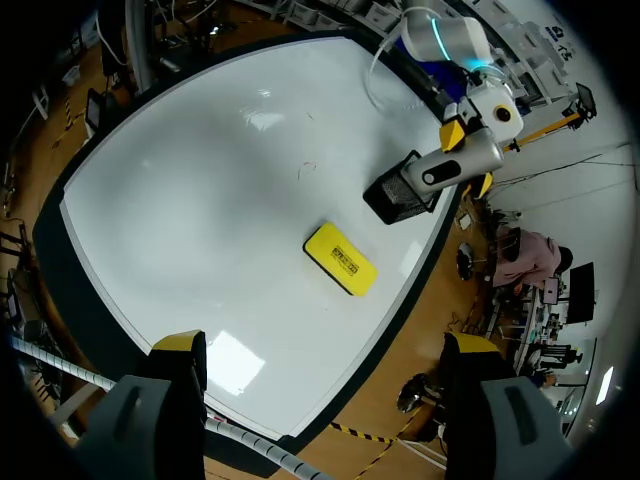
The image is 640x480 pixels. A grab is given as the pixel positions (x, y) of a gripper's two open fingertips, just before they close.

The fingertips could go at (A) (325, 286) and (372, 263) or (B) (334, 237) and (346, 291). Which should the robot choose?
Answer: A

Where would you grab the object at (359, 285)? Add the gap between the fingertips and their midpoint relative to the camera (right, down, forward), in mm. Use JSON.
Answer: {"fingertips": [[309, 276], [343, 229]], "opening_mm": 88, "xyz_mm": [3, 10, 298]}

